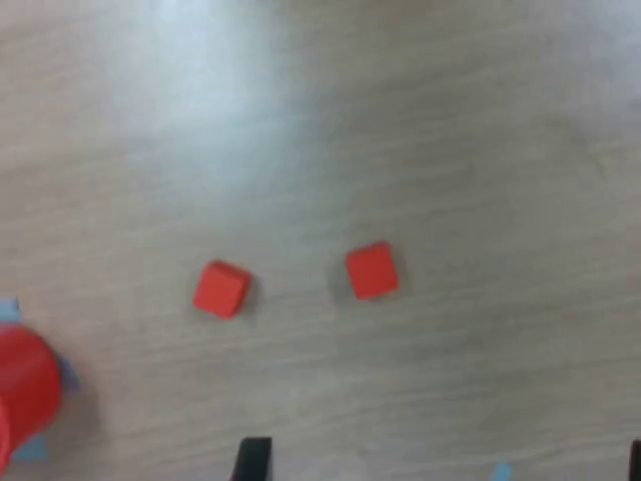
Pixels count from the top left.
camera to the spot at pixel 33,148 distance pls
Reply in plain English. Close to 39.3 centimeters.
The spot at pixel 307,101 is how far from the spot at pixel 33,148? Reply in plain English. Just about 17.8 centimeters.
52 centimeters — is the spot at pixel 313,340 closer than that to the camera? Yes.
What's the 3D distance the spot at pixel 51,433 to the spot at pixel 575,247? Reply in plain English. Straight line: 36.2 centimeters.
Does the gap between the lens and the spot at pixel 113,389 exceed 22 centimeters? Yes.
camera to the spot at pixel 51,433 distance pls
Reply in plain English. That's 42.1 centimeters.
